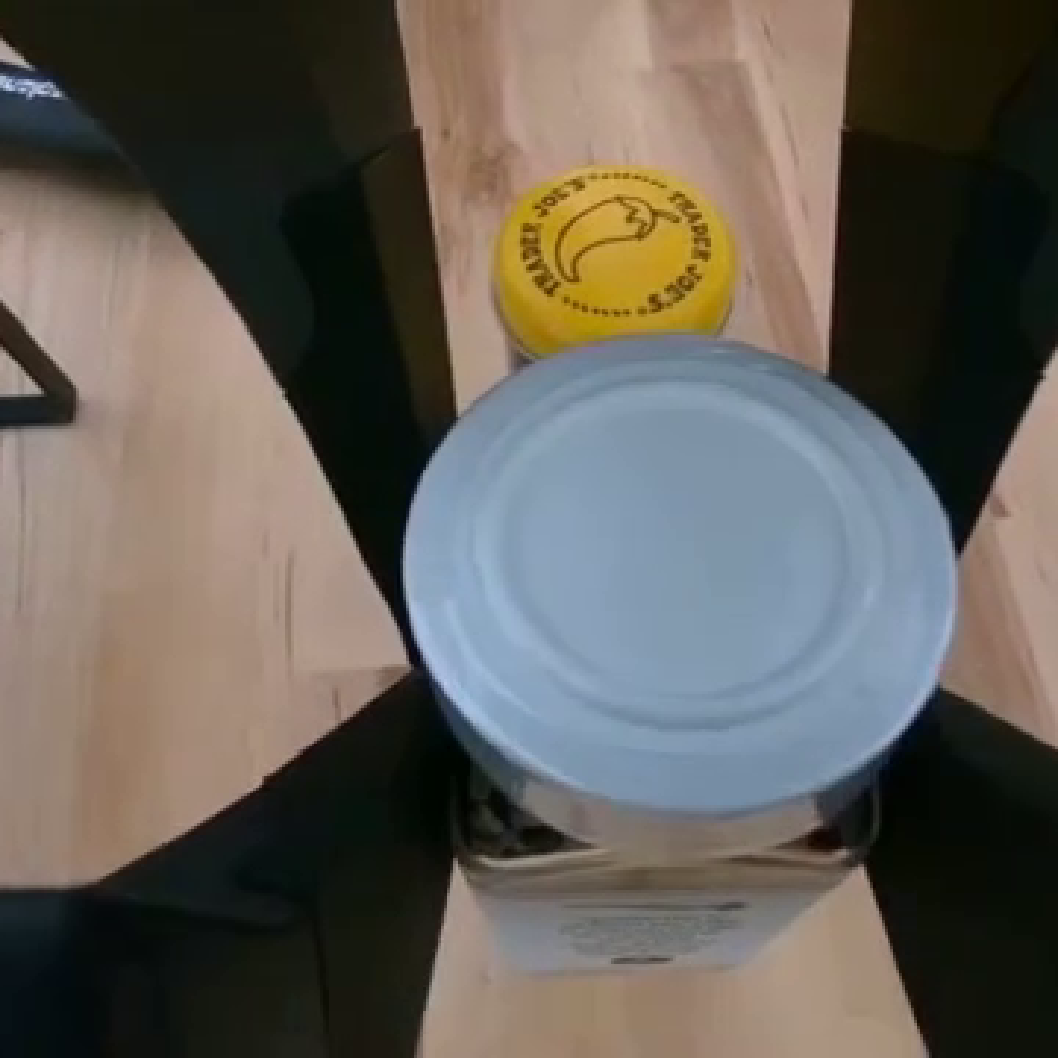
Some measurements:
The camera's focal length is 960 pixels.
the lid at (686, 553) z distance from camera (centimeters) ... 7.7
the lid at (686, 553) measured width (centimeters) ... 4.3
